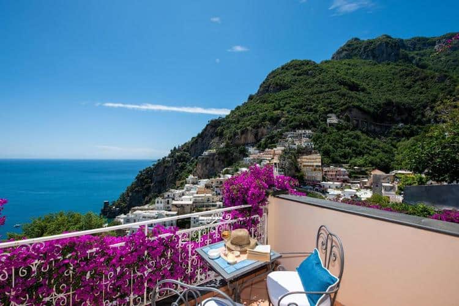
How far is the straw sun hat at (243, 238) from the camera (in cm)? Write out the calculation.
Edges: (225, 241), (257, 241)
Actual size ~ 25.6 cm
Size in the image = 257 - 225 = 32 px
Focal length ~ 220 px
Depth = focal length * actual size / size in the image = 220 * 25.6 / 32 = 176.0 cm
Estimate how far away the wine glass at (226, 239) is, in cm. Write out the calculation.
Edges: (226, 229), (225, 255)
Actual size ~ 21.4 cm
Size in the image = sqrt((226 - 225)**2 + (255 - 229)**2) = 26 px
Depth = focal length * actual size / size in the image = 220 * 21.4 / 26 = 181.1 cm
